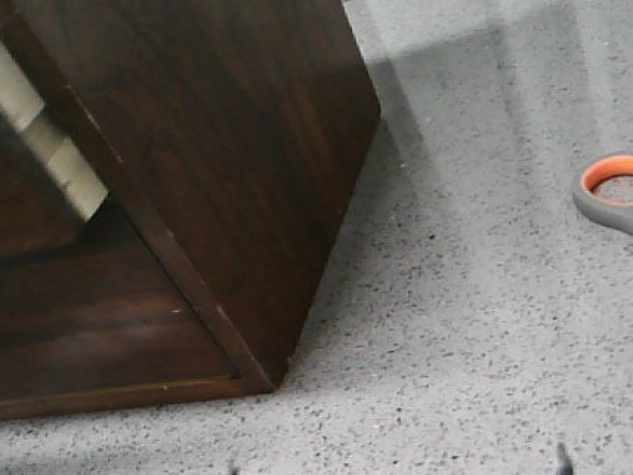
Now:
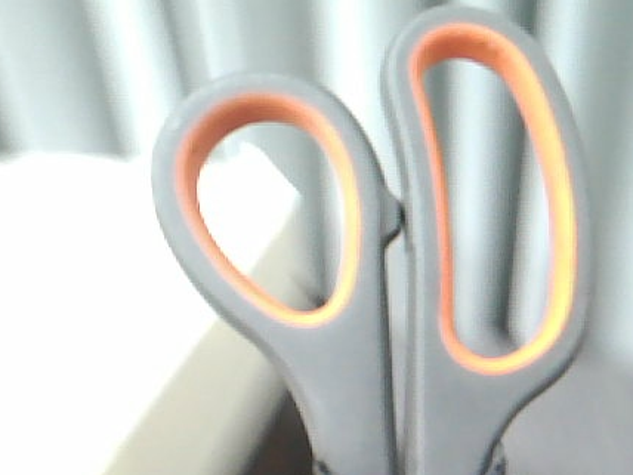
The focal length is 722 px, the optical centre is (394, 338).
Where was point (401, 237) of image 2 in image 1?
moved
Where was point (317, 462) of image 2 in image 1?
moved
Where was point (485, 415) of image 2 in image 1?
moved
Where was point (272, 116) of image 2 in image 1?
moved
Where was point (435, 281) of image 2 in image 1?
moved
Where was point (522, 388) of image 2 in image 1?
moved
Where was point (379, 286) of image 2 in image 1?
moved
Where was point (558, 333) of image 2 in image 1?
moved
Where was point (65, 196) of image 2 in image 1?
out of view
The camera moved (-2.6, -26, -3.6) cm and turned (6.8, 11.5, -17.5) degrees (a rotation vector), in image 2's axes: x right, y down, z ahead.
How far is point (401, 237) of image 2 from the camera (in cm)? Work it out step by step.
Same point in image 1: it moved, so can't triangulate
Depth by eye: about 13.6 cm
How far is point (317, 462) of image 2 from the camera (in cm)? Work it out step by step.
Same point in image 1: it moved, so can't triangulate
Depth by eye: about 12.2 cm
